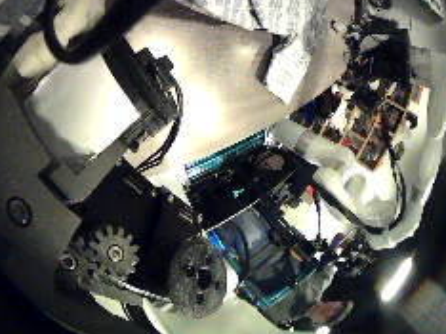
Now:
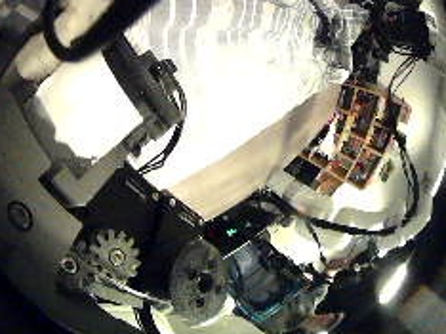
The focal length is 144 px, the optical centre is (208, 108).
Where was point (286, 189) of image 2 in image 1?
[299, 138]
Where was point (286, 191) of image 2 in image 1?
[299, 141]
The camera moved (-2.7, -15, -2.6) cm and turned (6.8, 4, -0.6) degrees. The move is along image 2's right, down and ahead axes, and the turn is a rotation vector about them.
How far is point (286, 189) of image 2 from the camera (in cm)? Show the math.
Same point in image 1: (299, 138)
Lens distortion: too large to triangulate
Depth by eye ≈ 45.4 cm
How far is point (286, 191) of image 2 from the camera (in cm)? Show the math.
Same point in image 1: (299, 141)
Lens distortion: too large to triangulate
Depth by eye ≈ 45.0 cm
